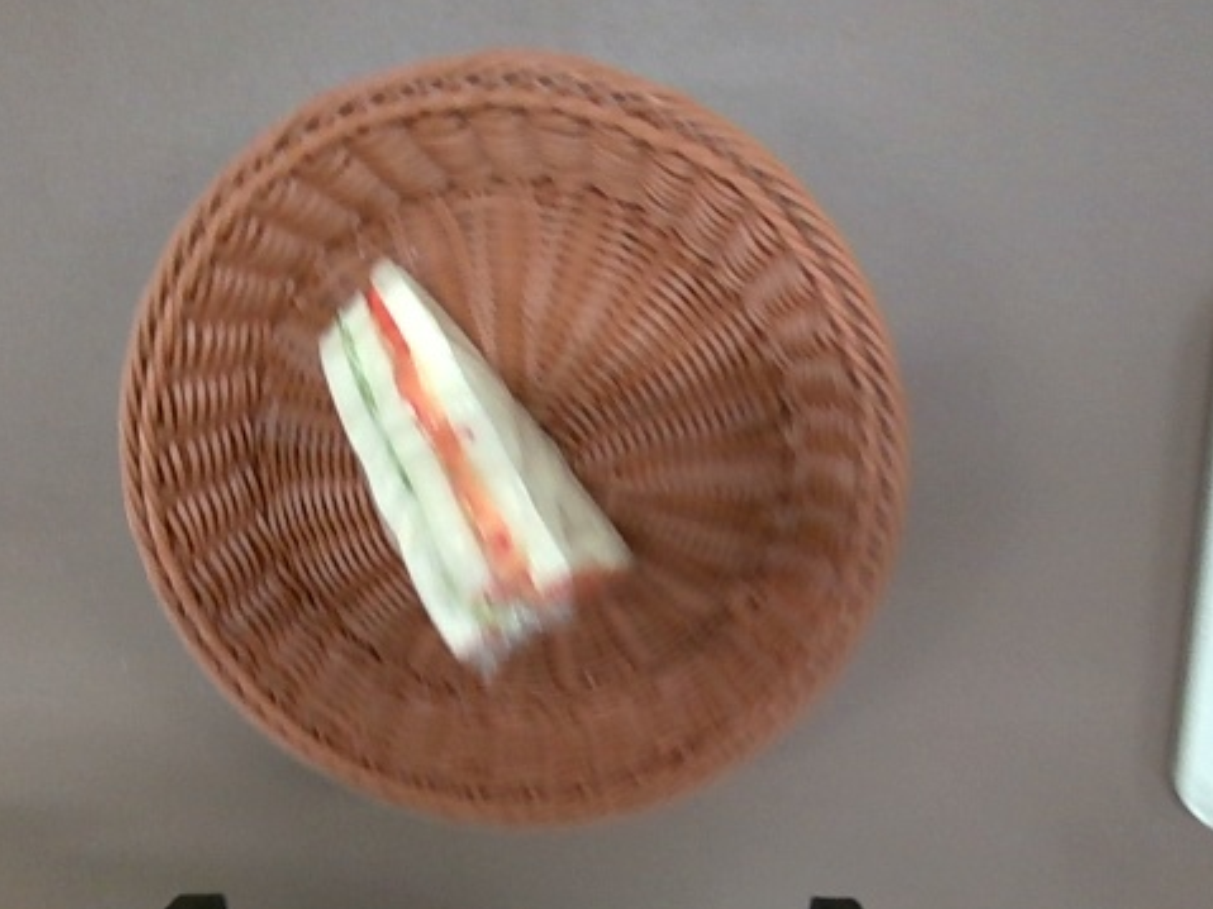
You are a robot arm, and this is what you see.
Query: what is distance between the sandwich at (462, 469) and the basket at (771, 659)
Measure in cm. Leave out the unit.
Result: 16.0
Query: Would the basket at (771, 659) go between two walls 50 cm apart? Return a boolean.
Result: true
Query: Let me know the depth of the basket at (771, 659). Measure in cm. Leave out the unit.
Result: 40.8
